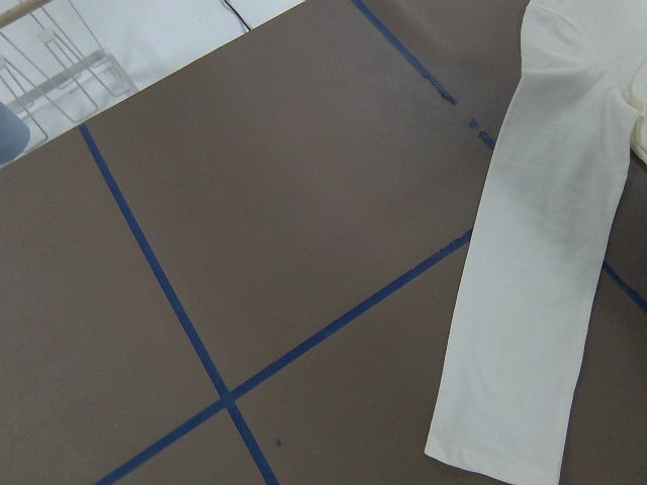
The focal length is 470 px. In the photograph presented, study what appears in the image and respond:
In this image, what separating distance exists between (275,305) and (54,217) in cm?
29.4

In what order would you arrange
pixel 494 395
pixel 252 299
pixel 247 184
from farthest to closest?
pixel 247 184 → pixel 252 299 → pixel 494 395

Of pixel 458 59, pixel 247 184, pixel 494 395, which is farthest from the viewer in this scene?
pixel 458 59

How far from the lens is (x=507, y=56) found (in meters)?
0.60

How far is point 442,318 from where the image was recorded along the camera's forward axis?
1.592 ft

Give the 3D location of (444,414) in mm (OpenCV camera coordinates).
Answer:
(115, 163, 451)

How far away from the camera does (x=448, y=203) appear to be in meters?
0.53

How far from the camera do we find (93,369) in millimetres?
493

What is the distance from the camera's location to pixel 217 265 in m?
0.53

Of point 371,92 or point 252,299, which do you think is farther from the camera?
point 371,92

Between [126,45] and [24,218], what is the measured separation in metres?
0.38

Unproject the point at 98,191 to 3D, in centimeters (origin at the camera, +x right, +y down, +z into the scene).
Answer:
(-27.4, -6.5, 57.0)

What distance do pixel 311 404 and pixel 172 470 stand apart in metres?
0.15

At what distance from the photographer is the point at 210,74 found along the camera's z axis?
0.62 metres

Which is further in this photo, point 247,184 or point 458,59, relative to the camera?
point 458,59

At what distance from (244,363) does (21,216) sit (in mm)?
332

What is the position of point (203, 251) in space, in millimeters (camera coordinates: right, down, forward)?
(-136, 7, 532)

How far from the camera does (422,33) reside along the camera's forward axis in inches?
24.44

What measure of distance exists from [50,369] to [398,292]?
378 millimetres

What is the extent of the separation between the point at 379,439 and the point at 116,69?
0.69 metres

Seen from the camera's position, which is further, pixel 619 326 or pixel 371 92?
pixel 371 92

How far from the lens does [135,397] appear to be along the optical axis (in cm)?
47.9

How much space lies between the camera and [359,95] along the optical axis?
0.59 m
